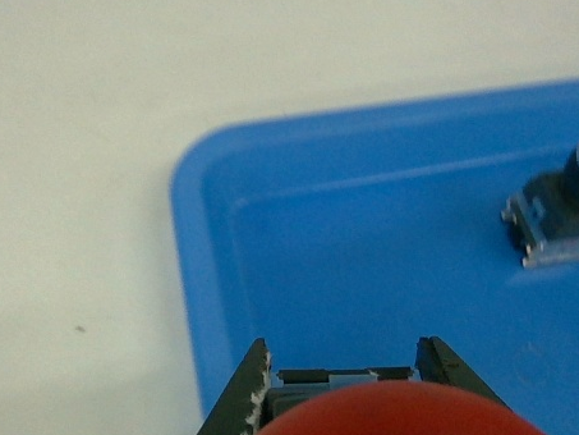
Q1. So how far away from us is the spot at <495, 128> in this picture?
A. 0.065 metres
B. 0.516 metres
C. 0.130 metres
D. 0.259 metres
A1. D

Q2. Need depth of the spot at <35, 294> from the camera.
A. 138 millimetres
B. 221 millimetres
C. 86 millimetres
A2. B

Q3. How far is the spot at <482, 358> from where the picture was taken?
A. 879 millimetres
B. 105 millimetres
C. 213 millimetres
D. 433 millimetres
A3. C

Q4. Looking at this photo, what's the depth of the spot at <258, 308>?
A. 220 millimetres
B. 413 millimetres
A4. A

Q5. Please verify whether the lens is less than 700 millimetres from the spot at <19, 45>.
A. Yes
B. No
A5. A

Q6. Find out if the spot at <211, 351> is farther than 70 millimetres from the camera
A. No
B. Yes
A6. B

